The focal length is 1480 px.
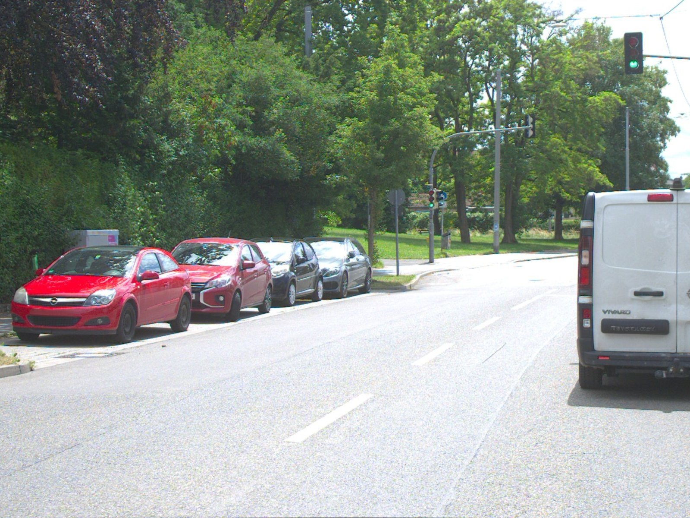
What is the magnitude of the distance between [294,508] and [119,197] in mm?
25217

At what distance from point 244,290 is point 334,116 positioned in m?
16.1

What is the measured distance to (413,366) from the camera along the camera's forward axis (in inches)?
644

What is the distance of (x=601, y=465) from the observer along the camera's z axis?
997 cm

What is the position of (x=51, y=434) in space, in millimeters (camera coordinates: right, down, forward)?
(-2272, 1344, 11439)

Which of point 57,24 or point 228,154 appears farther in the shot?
point 228,154

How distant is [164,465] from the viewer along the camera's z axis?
9614 millimetres

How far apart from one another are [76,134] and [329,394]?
21.9 metres

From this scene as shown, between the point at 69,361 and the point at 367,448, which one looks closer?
the point at 367,448

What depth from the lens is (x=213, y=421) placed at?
12.0 metres

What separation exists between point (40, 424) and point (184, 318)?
461 inches

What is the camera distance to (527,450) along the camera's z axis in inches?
416

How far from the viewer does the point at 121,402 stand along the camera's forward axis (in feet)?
44.6

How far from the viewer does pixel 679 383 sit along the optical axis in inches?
519

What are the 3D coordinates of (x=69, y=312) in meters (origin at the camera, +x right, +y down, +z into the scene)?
(-3.95, 0.76, 21.16)

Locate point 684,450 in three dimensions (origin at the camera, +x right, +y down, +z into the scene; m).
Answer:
(2.42, 1.36, 10.55)

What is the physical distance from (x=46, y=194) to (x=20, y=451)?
60.9 ft

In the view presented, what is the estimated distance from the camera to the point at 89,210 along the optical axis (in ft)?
98.3

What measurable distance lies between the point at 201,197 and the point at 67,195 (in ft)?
24.8

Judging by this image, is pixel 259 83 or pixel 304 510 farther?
pixel 259 83

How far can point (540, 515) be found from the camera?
323 inches

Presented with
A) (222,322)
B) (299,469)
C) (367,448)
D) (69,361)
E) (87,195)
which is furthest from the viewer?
(87,195)

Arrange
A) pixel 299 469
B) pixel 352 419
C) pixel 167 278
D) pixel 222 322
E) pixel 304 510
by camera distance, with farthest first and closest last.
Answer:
pixel 222 322, pixel 167 278, pixel 352 419, pixel 299 469, pixel 304 510
